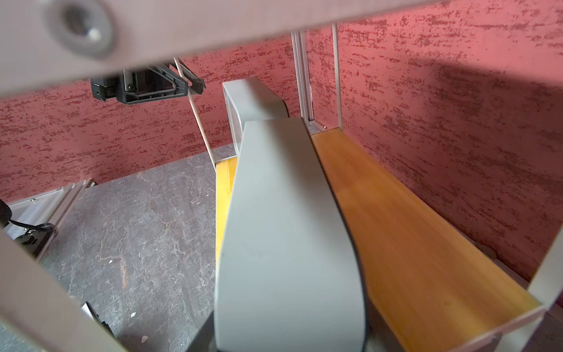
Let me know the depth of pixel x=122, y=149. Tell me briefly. The depth of pixel x=122, y=149 is 0.756m.
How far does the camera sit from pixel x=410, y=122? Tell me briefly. The distance from the camera to pixel x=410, y=122 is 0.428m.
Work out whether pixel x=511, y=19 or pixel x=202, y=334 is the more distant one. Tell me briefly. Ranking pixel x=511, y=19 and pixel x=202, y=334 by depth, the farther comes out as pixel x=511, y=19.
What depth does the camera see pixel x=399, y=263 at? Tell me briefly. From the lens, pixel x=399, y=263 is about 0.177m away.
